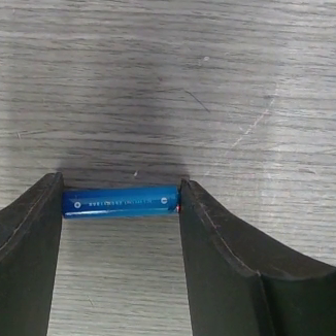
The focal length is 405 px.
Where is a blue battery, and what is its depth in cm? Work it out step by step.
Pixel: (120, 201)
Edge pixels: (120, 189), (121, 217)
Span in the image = sqrt((121 - 120)**2 + (217 - 189)**2) = 28 px
True span ~ 1.0 cm
Distance from the camera = focal length * true span / span in the image = 405 * 1.0 / 28 = 14.5 cm
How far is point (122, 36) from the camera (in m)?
0.141
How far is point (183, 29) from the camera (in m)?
0.140
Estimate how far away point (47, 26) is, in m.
0.141
